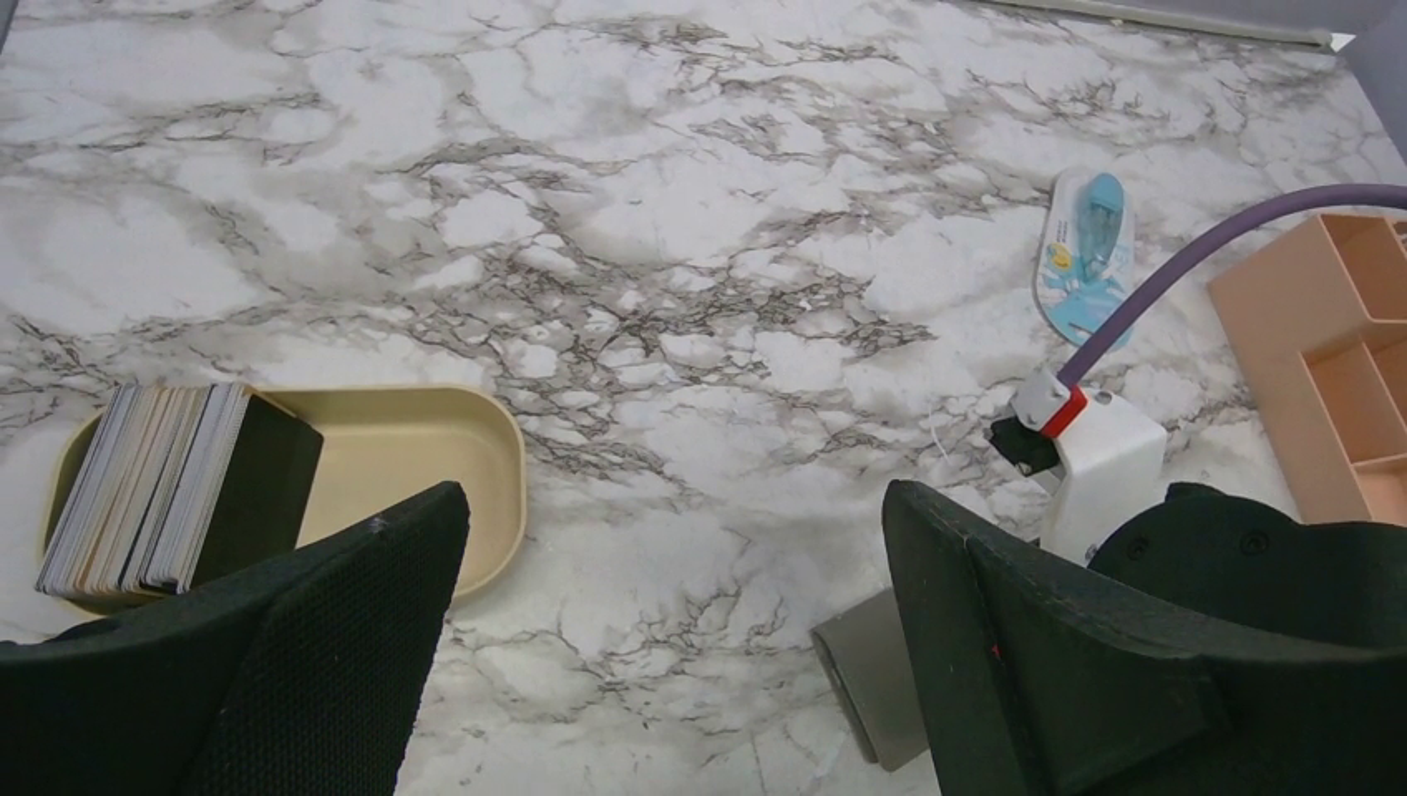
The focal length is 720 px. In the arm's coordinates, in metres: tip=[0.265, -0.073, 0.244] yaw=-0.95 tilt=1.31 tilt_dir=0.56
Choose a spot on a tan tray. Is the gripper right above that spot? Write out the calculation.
Tan tray: at (412, 438)
Spot straight below the gripper: (590, 633)
Gap right in the image: about -0.097 m
Gap up in the image: about 0.094 m
Image right, in the arm's axes = (cos(yaw), sin(yaw)) = (cos(-0.95), sin(-0.95)) = (0.582, -0.813)
Image up, in the arm's axes = (-sin(yaw), cos(yaw)) = (0.813, 0.582)
Move = gap right * image right + gap up * image up = -0.097 * (0.582, -0.813) + 0.094 * (0.813, 0.582) = (0.020, 0.134) m
Goal = tip + move = (0.265, -0.073) + (0.020, 0.134) = (0.285, 0.061) m
Length of the move = sqrt(0.020^2 + 0.134^2) = 0.135 m
Lined up (within 0.02 m)? 0.135 >= 0.02, so no
